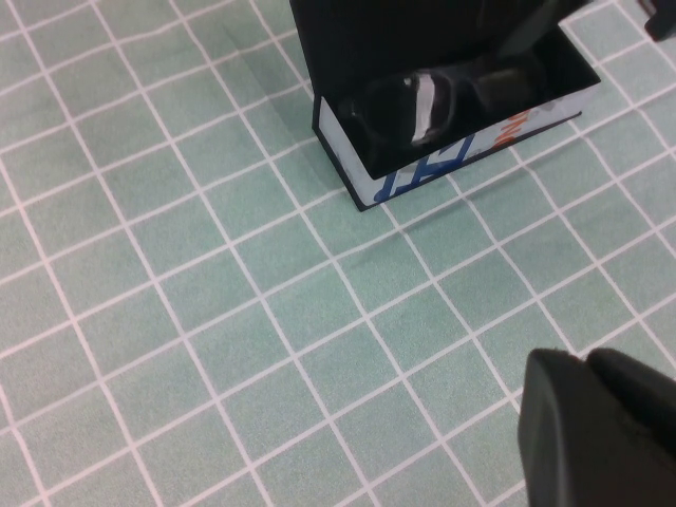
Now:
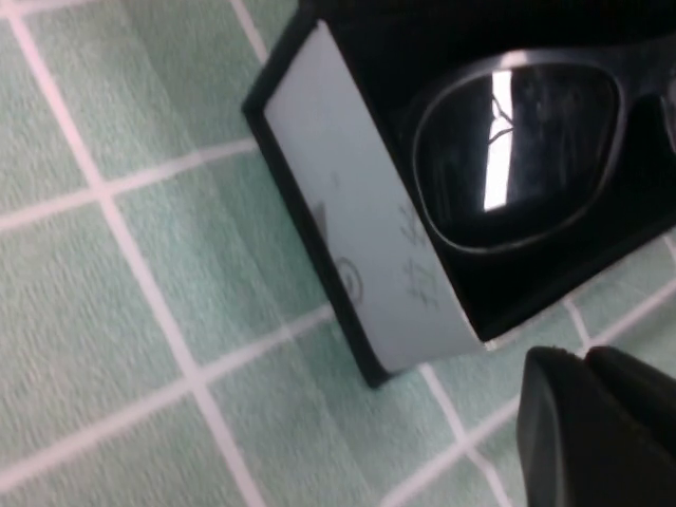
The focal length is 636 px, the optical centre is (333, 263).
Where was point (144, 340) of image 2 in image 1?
[284, 199]
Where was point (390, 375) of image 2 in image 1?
[367, 207]
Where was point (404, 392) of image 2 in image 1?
[373, 212]
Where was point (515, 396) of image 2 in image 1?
[420, 213]
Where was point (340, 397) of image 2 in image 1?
[349, 214]
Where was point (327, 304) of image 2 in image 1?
[344, 186]
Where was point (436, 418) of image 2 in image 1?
[385, 220]
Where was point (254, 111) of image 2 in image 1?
[314, 126]
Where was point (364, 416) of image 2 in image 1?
[358, 220]
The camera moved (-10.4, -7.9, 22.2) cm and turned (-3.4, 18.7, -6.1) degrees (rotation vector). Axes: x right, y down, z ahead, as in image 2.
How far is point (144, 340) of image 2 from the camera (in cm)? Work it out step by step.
In image 1: (284, 199)
Lens distortion: small
Corrected for the turn = (284, 199) rotated by (3.4, -18.7, 6.1) degrees = (71, 136)
Parallax in y = 136 - 340 = -204 px
Pixels from centre = 136 - 263 = -127 px
Depth = (focal length · move down - pixels from centre · move ahead) / parallax = (636 · (-7.9) - (-127) · 22.2) / (-204) = (-5024.4 - (-2819.4)) / (-204) = -2205 / (-204) = 10.8 cm
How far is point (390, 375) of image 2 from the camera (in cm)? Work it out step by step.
In image 1: (367, 207)
Lens distortion: small
Corrected for the turn = (367, 207) rotated by (3.4, -18.7, 6.1) degrees = (163, 158)
Parallax in x = 163 - 390 = -227 px
Pixels from centre = 163 - 333 = -170 px
Depth = (focal length · move right - pixels from centre · move ahead) / parallax = (636 · (-10.4) - (-170) · 22.2) / (-227) = (-6614.4 - (-3774)) / (-227) = -2840.4 / (-227) = 12.5 cm
